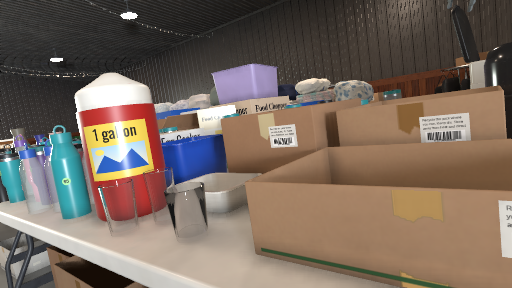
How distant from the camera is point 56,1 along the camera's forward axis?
22.956ft

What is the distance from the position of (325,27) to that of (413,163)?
757.0cm

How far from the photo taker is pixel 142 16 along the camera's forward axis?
8.207 m

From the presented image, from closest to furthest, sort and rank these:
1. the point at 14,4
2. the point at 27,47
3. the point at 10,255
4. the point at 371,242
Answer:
the point at 371,242
the point at 10,255
the point at 14,4
the point at 27,47

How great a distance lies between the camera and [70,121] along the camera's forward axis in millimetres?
14874

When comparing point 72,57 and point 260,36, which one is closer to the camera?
point 260,36

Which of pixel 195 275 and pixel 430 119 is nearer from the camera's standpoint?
pixel 195 275

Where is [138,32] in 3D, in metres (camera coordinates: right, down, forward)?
(-3.659, -3.472, 9.401)

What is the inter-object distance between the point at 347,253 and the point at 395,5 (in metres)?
7.369

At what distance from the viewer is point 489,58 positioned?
85.5cm

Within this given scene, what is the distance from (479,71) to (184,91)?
34.691 feet

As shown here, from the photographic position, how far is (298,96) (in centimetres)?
422.5

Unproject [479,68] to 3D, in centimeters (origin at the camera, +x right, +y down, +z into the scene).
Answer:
(87.7, -29.6, 118.5)

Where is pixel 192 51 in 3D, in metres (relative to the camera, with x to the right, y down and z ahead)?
(-2.192, -3.193, 10.420)

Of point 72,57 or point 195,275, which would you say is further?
point 72,57

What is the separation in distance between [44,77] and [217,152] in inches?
638.86

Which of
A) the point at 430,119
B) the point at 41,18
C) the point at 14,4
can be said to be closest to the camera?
the point at 430,119

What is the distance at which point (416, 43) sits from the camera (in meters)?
6.317

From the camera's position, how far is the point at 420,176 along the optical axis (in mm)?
587

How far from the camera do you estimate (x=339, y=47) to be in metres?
7.312

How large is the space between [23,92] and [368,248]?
16.941 m

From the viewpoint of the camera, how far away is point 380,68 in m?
6.813

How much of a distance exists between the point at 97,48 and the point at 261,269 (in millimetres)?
12025
